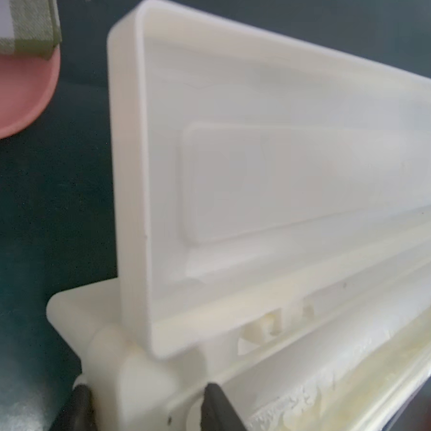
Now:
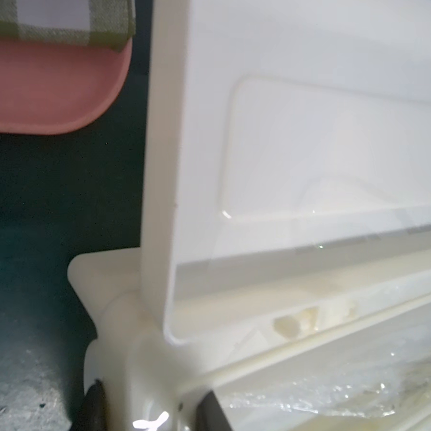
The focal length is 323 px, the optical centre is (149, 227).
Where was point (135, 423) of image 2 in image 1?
moved
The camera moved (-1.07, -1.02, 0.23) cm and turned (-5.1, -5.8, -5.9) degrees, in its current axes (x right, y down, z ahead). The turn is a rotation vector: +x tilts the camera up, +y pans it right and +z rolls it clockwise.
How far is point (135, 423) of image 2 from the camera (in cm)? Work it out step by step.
Same point in image 1: it moved, so can't triangulate
Estimated depth ~ 7.5 cm
